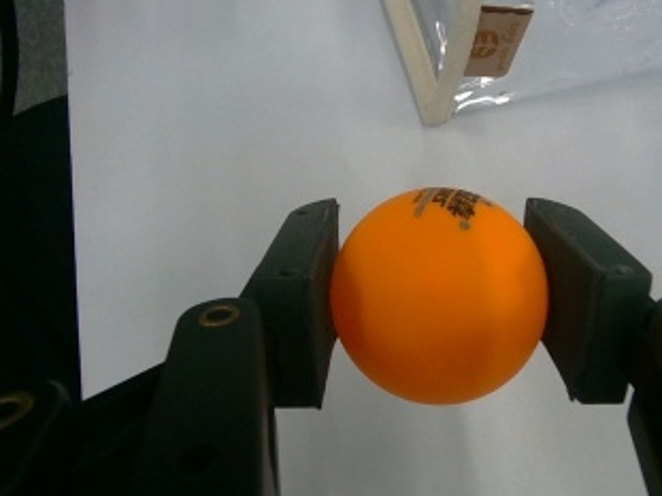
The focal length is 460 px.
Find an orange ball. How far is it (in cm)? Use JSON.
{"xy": [441, 292], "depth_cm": 8.2}
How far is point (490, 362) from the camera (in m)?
0.084
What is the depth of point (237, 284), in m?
0.191
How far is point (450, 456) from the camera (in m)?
0.171
